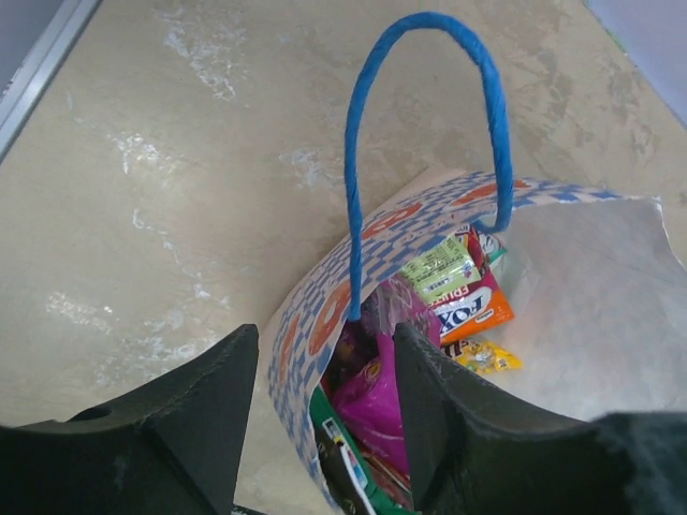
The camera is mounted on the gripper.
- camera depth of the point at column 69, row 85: 0.34 meters
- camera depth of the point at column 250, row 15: 0.37 meters
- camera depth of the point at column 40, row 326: 0.37 meters
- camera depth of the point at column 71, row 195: 0.36 meters
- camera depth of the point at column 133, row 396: 0.08 meters
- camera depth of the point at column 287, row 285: 0.43 meters
